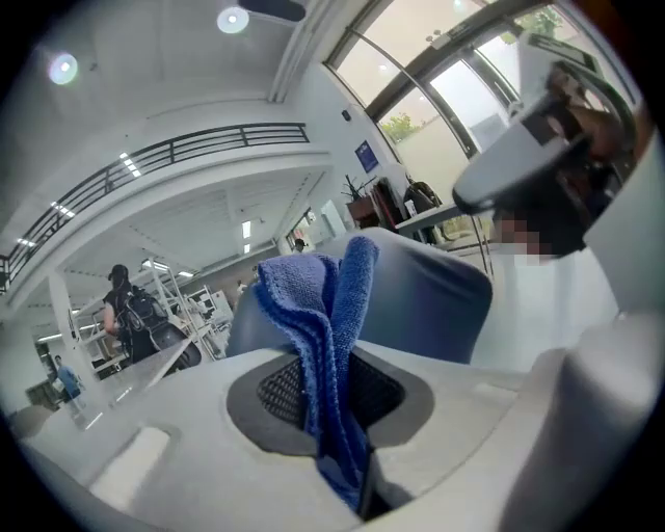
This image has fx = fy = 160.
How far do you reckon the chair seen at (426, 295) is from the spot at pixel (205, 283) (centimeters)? 722.9
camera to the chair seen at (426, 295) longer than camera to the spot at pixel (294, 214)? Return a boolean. false
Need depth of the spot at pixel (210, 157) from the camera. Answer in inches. 67.6
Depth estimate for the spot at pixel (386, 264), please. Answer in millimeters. 253
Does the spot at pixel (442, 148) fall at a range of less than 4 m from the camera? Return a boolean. true
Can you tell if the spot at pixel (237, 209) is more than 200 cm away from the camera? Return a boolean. true
